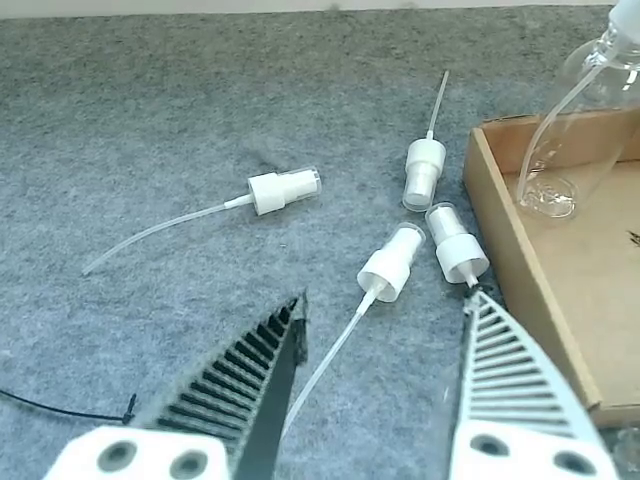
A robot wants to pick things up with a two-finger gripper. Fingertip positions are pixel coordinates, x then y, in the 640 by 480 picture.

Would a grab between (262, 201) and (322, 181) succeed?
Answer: No

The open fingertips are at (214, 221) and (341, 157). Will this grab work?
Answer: No

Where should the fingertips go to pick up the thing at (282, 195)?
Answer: [[267, 170], [297, 225]]

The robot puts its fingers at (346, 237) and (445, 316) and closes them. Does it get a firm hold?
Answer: Yes

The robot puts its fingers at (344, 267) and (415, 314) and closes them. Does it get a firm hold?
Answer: Yes

